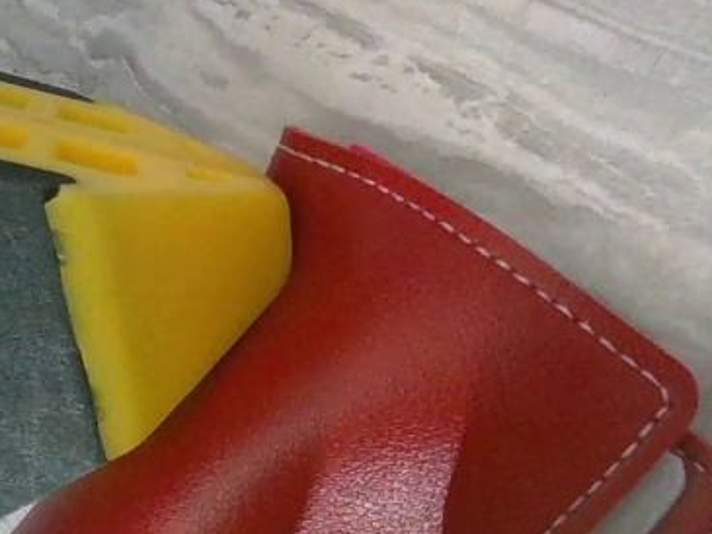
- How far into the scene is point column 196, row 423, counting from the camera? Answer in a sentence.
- That's 10.8 centimetres.
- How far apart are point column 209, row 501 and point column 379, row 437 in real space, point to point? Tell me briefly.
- Just about 2.7 centimetres.
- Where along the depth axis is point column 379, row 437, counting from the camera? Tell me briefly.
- Approximately 9.8 centimetres.
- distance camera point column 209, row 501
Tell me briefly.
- Roughly 10.5 centimetres from the viewpoint.
